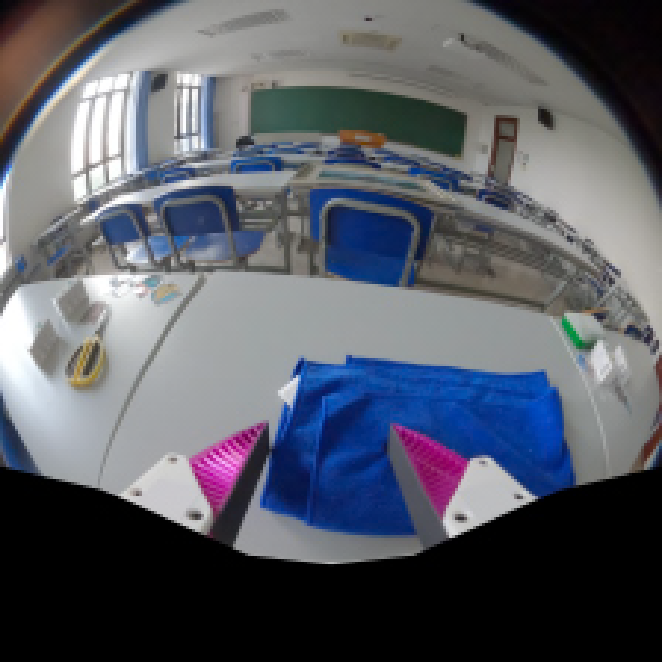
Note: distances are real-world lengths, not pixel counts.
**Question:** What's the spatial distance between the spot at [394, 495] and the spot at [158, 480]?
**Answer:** ~5.8 inches

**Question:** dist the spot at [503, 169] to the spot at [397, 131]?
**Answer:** ~113.4 inches

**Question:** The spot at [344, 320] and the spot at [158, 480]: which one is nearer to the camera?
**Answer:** The spot at [158, 480]

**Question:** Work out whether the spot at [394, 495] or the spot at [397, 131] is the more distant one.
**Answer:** The spot at [397, 131]

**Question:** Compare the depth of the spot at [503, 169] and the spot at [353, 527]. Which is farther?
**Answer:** The spot at [503, 169]

